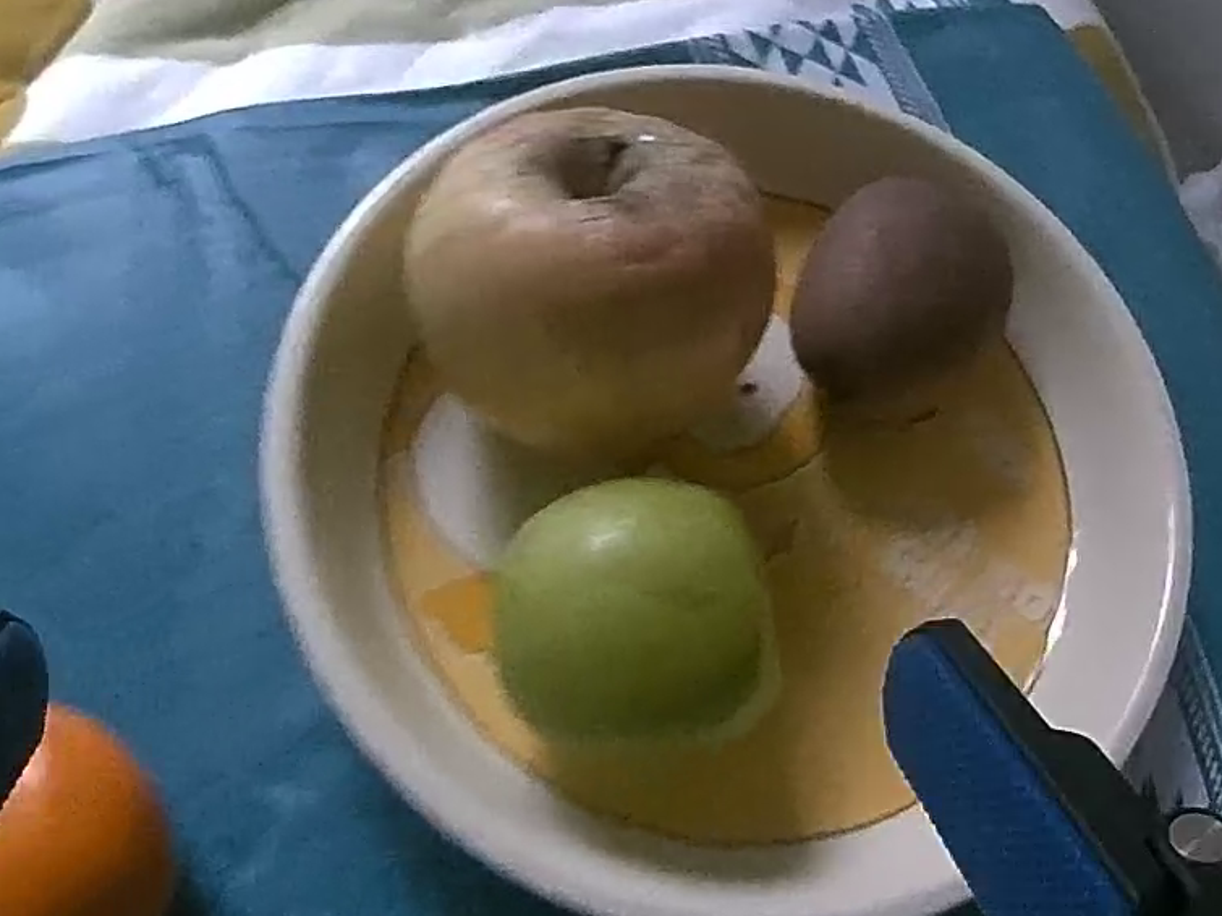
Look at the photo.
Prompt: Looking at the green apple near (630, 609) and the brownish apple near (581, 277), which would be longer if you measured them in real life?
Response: brownish apple

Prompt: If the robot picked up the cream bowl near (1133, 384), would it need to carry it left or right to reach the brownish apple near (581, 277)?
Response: left

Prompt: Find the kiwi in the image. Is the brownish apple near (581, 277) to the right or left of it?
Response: left

